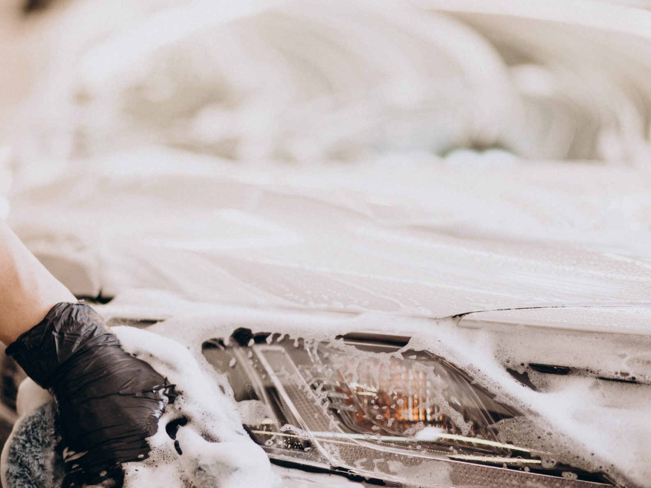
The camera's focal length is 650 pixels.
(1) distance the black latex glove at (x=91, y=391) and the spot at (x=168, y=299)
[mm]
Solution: Looks like 102 millimeters.
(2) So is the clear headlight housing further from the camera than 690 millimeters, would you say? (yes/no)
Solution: No
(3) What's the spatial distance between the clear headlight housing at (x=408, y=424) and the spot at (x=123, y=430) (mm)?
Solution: approx 219 millimeters
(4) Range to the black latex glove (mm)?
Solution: That's 531 millimeters.
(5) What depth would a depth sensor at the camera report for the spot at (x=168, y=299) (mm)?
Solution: About 565 millimeters from the camera.
